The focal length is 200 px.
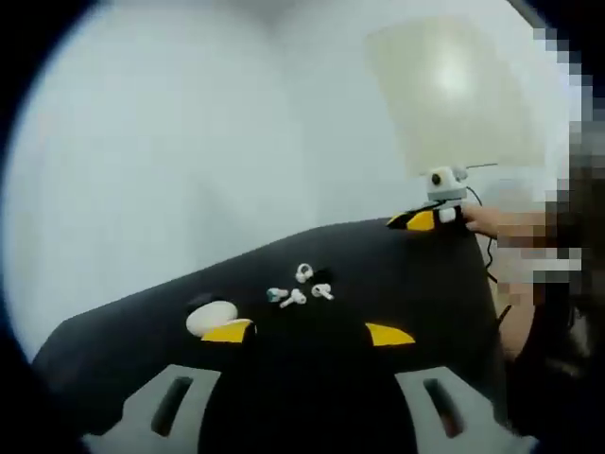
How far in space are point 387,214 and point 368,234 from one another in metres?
0.285

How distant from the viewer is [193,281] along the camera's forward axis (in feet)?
1.434

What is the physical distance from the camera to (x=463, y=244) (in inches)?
10.13

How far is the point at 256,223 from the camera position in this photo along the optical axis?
76.3cm

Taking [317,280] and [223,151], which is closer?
[317,280]

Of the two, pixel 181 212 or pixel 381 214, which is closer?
pixel 181 212

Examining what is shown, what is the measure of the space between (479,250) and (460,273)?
8.9cm

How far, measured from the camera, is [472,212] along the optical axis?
291 mm

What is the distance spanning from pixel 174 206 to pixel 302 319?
0.571 metres

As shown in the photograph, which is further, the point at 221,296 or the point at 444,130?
the point at 444,130

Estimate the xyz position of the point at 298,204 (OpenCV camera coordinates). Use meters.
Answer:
(-0.048, -0.129, 0.928)

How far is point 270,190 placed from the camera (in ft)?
2.692

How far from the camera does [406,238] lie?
0.391 metres

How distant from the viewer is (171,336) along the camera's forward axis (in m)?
0.176

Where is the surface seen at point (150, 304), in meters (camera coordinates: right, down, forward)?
(-0.328, 0.149, 0.299)

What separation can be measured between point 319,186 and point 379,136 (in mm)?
371

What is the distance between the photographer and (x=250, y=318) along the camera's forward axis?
8.26 inches

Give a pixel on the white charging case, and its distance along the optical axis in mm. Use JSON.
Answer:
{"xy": [210, 317], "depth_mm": 175}
